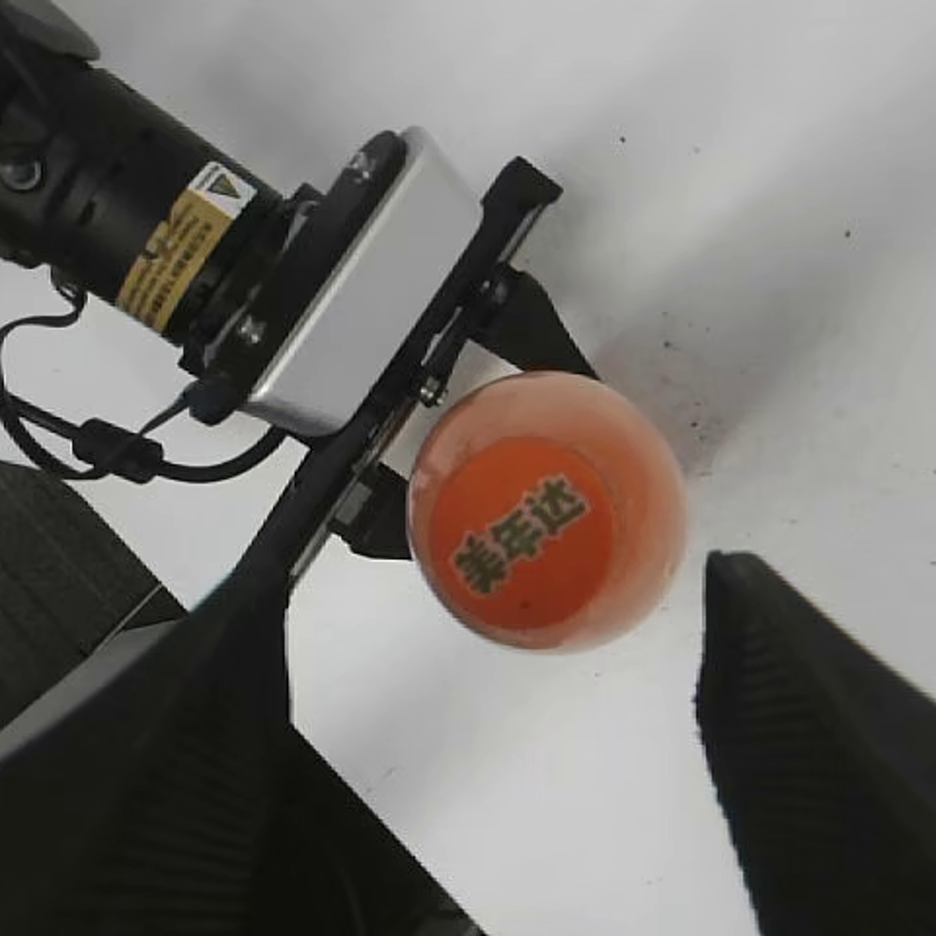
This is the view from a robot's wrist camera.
Operator: How far away from the fingertips is the cap @ 521,545? Reply in plain English.
Robot: Distance is 2.7 cm.
